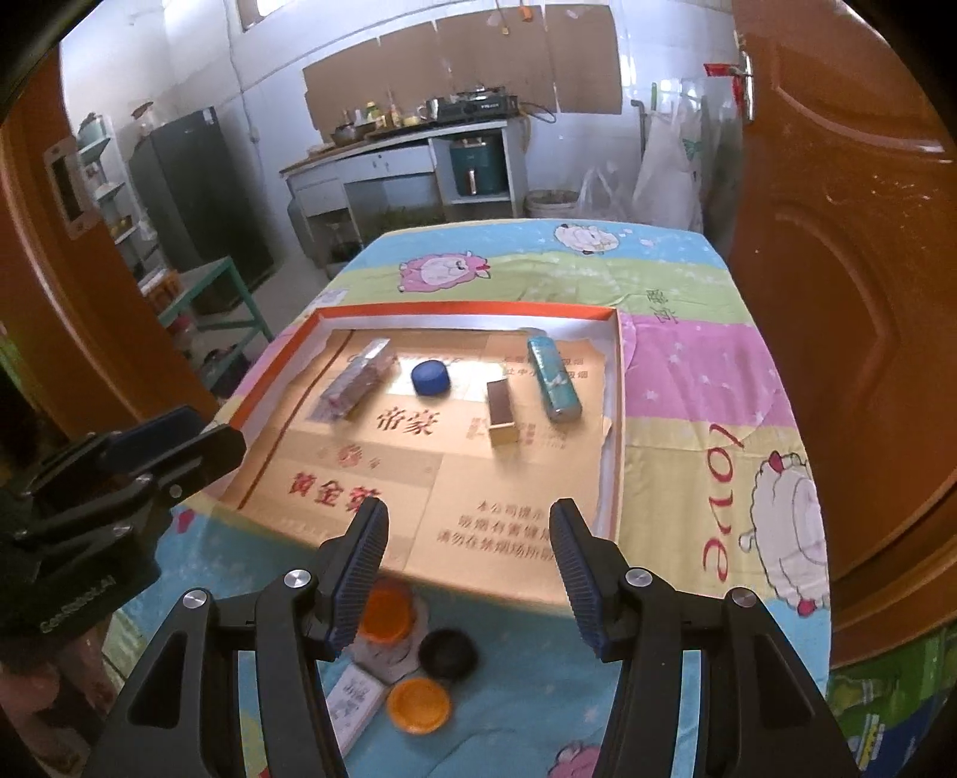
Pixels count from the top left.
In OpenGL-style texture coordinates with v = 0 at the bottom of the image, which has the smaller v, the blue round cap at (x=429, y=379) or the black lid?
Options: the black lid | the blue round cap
the black lid
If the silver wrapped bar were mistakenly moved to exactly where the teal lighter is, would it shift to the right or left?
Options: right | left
right
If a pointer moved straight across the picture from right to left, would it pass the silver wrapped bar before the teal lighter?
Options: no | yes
no
